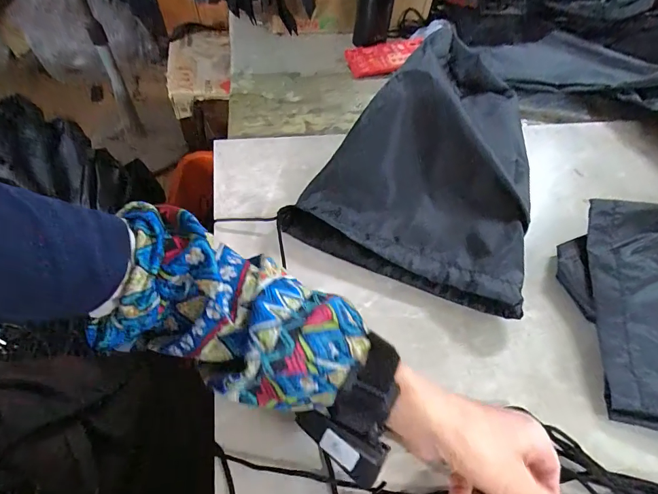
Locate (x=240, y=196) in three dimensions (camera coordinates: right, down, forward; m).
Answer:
(-0.106, -0.061, 0.466)

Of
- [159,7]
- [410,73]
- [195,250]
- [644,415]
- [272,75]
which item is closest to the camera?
[195,250]

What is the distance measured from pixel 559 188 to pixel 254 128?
1.440 ft

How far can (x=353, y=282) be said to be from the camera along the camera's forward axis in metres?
0.43

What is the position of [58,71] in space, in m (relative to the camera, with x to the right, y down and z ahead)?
(-0.997, -0.649, 1.434)

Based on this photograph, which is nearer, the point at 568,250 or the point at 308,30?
the point at 568,250

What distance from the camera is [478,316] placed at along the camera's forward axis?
410 mm

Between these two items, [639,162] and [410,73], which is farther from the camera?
[639,162]

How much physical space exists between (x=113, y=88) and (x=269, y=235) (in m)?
1.22

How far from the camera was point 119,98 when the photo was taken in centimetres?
137.1

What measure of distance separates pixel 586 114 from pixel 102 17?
172.6cm

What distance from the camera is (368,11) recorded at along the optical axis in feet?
2.27

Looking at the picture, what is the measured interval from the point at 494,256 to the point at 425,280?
0.08m

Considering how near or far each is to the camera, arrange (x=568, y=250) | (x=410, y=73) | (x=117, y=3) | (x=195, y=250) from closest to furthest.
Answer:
(x=195, y=250) → (x=568, y=250) → (x=410, y=73) → (x=117, y=3)

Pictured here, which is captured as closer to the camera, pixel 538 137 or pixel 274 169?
pixel 274 169

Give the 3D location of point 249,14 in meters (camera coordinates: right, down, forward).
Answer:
(-0.132, -0.388, 0.649)

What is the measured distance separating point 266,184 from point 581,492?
0.43m

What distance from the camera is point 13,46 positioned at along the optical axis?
4.736ft

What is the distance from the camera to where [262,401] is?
0.26m

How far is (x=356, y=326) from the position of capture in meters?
0.28

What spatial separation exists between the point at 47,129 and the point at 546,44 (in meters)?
0.98

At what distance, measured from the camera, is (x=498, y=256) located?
15.97 inches

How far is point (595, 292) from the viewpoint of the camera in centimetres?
39.9
